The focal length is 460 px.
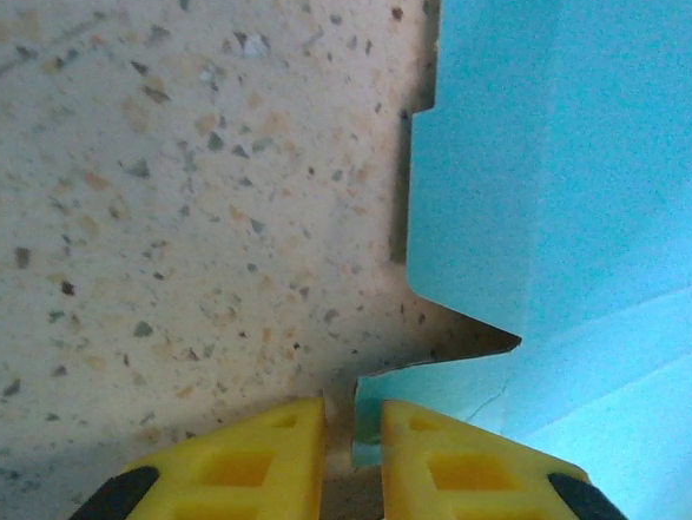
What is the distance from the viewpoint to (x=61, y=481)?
75 mm

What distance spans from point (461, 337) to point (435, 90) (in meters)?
0.059

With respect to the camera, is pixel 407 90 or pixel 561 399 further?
pixel 561 399

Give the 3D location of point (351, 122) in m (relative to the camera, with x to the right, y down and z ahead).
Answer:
(0.001, -0.025, 0.082)

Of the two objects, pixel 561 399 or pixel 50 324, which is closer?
pixel 50 324

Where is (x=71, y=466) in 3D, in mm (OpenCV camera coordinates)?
(-45, 34, 75)

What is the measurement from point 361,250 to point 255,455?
0.137ft

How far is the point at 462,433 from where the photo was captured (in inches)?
2.91

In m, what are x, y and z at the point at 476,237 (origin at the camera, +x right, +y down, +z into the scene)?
(0.025, -0.004, 0.087)

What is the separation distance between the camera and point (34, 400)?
2.71 inches

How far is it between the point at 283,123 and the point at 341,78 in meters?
0.013

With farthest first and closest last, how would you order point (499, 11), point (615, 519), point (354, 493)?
point (354, 493) → point (499, 11) → point (615, 519)

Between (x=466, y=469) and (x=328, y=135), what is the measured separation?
60 mm

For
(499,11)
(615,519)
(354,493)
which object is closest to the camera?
(615,519)

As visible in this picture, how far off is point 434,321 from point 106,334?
69mm

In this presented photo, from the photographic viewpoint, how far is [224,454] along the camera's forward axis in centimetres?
7.1

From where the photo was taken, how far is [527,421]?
0.112 metres

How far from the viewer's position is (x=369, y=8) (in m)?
0.078

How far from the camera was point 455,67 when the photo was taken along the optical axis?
82 mm

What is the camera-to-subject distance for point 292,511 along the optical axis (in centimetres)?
5.6

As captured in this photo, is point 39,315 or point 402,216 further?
point 402,216

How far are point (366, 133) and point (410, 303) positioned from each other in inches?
1.54

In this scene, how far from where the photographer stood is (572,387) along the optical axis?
0.115 m
